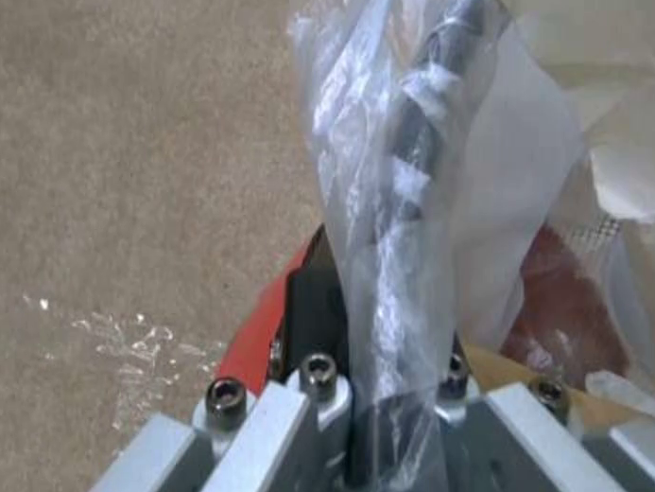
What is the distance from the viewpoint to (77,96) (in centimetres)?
53.3

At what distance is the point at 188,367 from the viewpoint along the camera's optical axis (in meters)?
0.466

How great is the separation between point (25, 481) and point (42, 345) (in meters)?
0.092

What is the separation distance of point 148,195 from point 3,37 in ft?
0.735

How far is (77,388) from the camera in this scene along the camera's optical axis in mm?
421

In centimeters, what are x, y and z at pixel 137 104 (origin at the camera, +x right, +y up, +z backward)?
(-23.3, 13.0, -56.0)

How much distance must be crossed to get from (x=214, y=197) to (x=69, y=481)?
27.0 centimetres

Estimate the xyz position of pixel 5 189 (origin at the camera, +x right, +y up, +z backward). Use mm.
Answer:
(-333, 44, -463)

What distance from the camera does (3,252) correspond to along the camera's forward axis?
0.440 m

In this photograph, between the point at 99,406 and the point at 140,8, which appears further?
the point at 140,8

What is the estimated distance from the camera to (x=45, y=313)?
1.423 feet

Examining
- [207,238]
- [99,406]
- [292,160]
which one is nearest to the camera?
[99,406]

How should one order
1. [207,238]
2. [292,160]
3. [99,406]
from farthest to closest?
[292,160] > [207,238] > [99,406]

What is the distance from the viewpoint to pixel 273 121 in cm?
62.8

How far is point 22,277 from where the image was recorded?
438 millimetres

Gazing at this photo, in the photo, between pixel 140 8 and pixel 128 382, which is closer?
pixel 128 382

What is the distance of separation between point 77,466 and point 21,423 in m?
0.057

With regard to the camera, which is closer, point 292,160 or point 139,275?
point 139,275

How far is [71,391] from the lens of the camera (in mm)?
417

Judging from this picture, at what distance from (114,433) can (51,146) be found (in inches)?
9.95

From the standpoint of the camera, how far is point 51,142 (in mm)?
500

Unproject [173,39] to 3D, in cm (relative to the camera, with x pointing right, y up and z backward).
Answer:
(-20.8, 21.0, -61.9)

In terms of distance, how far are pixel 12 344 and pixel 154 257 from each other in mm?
145
